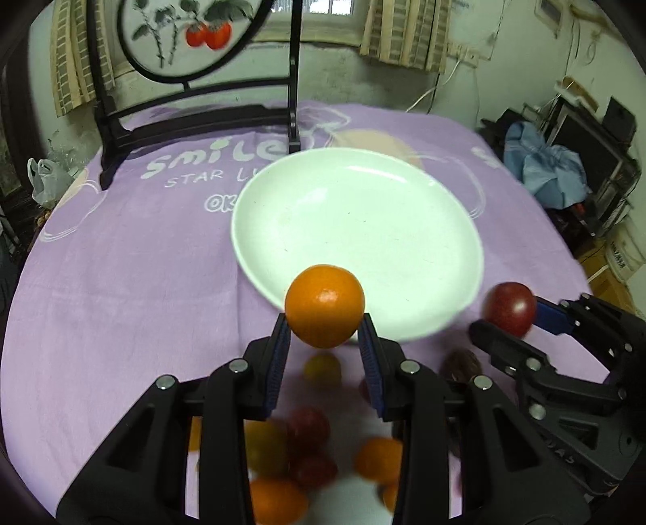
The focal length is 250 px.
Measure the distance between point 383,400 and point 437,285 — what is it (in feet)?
0.598

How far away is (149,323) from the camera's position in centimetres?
17.6

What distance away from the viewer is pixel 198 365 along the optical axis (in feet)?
0.538

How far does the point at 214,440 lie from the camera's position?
0.145ft

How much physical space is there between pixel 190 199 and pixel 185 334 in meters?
0.170

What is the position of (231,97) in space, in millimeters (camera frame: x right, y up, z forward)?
(-367, 640, 802)

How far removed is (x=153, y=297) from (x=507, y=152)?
1.189 meters

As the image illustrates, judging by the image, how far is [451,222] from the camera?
0.265 metres

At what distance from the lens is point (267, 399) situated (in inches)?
2.71

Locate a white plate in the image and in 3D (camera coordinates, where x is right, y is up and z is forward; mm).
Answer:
[363,226], at (44, 32, 264)

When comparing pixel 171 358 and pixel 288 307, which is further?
pixel 171 358

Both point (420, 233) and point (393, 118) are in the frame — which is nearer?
point (420, 233)

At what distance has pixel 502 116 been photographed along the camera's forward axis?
0.788 metres

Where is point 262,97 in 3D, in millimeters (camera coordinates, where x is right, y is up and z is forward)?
(-243, 643, 833)

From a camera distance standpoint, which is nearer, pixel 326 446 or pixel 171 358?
pixel 326 446

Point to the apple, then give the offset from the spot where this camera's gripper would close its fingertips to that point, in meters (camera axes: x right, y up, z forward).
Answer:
(509, 307), offset (0.102, 0.007, -0.025)

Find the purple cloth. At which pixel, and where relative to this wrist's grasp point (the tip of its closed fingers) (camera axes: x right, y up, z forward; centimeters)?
(121,283), offset (-20.8, 0.7, 6.3)

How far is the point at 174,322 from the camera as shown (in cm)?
18.2

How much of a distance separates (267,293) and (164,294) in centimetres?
11.0

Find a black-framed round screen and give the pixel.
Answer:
(183,47)

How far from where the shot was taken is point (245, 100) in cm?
82.8
